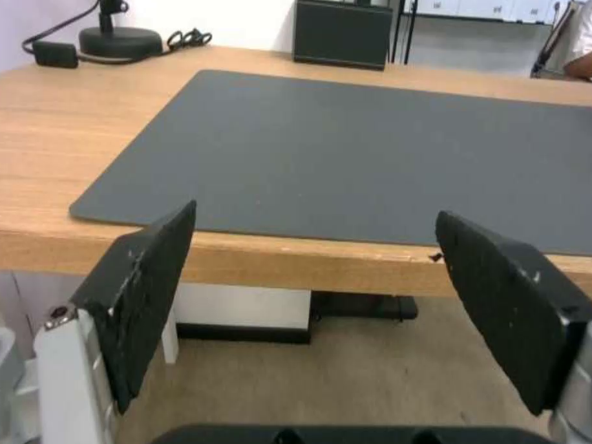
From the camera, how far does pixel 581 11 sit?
175.5 cm

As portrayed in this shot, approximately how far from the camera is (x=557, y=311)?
78 millimetres

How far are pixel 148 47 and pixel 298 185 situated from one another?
481 mm

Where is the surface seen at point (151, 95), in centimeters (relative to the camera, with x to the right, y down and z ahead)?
(-20.5, -13.5, 44.0)

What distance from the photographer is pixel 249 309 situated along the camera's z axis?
1.15 m

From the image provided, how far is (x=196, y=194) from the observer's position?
10.39 inches

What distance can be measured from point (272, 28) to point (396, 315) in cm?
97.4

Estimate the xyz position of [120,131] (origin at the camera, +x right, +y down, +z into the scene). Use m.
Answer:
(-0.194, -0.075, 0.342)

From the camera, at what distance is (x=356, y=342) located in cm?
123.2

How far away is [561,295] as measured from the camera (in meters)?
0.08

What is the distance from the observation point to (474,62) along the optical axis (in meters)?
2.91

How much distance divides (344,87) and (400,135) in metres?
0.18

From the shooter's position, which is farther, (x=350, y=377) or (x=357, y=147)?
(x=350, y=377)

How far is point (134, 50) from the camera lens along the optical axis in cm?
57.5

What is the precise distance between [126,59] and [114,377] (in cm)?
62.1

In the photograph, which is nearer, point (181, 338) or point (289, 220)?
point (289, 220)

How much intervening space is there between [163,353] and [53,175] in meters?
0.98

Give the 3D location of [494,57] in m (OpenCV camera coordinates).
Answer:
(1.839, -1.144, 2.905)

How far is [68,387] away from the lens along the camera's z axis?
0.199ft

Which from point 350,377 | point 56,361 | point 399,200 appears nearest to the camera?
point 56,361

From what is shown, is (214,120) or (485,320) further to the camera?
(214,120)

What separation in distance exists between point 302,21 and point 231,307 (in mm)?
781

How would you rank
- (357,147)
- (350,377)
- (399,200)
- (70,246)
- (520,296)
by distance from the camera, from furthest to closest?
(350,377)
(357,147)
(399,200)
(70,246)
(520,296)
